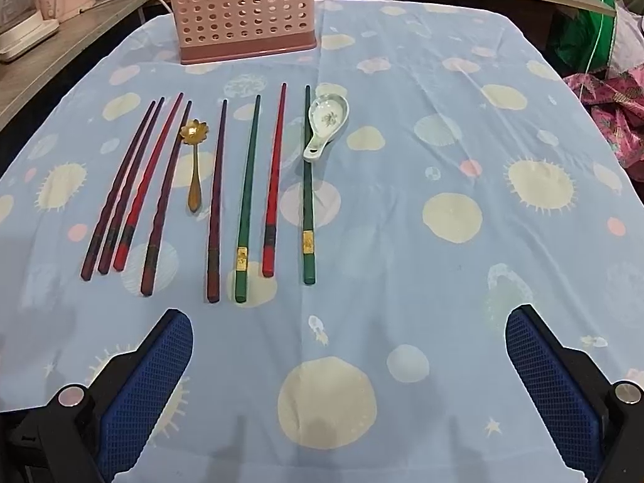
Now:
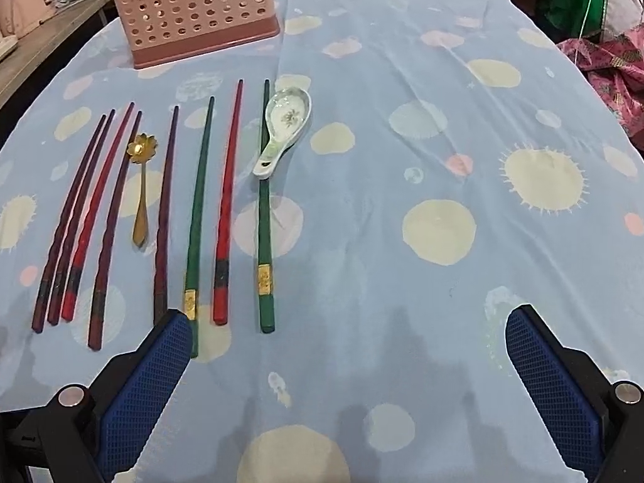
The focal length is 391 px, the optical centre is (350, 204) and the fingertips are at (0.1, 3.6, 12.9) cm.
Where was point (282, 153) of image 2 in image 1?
[325, 146]
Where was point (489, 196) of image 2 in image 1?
[494, 195]
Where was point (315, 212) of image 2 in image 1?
[350, 196]
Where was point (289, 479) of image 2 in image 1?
[323, 402]
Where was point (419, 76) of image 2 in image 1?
[440, 95]
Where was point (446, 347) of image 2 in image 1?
[455, 306]
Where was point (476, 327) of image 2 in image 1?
[480, 293]
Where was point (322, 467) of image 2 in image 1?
[353, 392]
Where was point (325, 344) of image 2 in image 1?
[356, 297]
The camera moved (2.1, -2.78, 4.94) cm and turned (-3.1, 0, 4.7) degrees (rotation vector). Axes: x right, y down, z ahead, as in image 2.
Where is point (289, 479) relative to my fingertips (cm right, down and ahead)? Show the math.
Same point in image 1: (323, 402)
Lens distortion: too large to triangulate
Depth ≈ 14.1 cm
Right of the camera ≈ -2.8 cm
Down from the camera ≈ 12.3 cm
From the fingertips = (right, down, depth) - fingertips = (-2.8, 12.3, 14.1) - (0.1, 3.6, 12.9) = (-2.9, 8.7, 1.2) cm
Is that point where the fingertips would close? no
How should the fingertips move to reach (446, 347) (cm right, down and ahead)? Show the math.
Same point in image 1: (455, 306)
Lens distortion: too large to triangulate
Depth ≈ 18.2 cm
Right of the camera ≈ 4.8 cm
Down from the camera ≈ 7.2 cm
From the fingertips = (right, down, depth) - fingertips = (4.8, 7.2, 18.2) - (0.1, 3.6, 12.9) = (4.7, 3.6, 5.3) cm
Is that point where the fingertips would close? no
